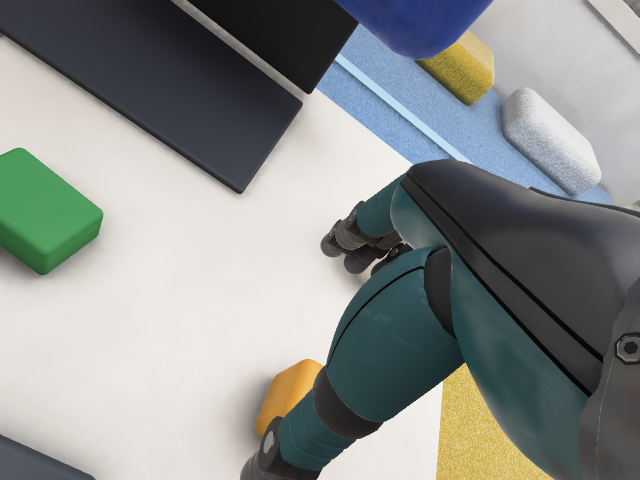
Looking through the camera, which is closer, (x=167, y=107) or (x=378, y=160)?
(x=167, y=107)

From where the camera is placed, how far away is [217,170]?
539 millimetres

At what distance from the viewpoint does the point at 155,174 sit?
0.497 m

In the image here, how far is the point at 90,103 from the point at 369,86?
991mm

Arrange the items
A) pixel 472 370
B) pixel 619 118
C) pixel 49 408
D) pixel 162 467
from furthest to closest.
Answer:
1. pixel 619 118
2. pixel 162 467
3. pixel 49 408
4. pixel 472 370

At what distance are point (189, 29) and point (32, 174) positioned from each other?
1.360 ft

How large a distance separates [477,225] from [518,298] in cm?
2.2

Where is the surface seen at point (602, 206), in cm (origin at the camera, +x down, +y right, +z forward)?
(-0.7, 5.5, 7.7)

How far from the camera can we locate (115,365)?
1.214 feet

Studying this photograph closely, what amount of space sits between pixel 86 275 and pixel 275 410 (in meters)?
0.231

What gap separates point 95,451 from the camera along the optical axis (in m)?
0.331

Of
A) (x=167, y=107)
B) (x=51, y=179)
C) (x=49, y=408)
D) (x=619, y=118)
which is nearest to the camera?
(x=49, y=408)

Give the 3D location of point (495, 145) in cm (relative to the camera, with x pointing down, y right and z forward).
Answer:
(-40.6, 75.3, 169.4)

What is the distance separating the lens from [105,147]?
0.478 metres

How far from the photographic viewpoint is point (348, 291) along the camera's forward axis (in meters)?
0.574

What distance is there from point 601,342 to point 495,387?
2.0cm

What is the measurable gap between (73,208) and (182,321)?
0.154 m

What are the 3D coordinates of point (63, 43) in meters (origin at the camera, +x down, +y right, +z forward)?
(-0.252, -0.329, 0.506)

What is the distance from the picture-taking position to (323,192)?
0.654 meters

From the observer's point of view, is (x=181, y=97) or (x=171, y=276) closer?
(x=171, y=276)

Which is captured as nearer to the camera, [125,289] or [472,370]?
[472,370]

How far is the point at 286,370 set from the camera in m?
0.416

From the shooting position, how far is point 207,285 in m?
0.460
